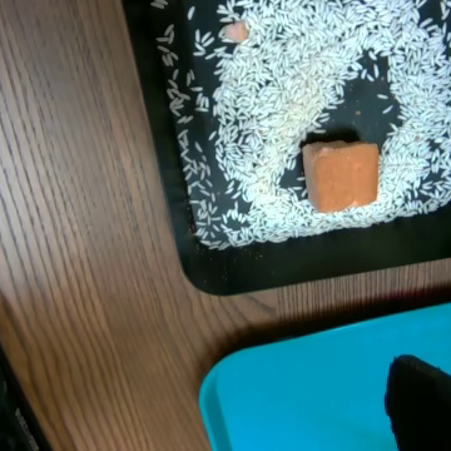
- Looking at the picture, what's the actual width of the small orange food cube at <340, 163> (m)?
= 0.039
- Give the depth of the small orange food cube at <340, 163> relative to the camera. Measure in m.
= 0.222
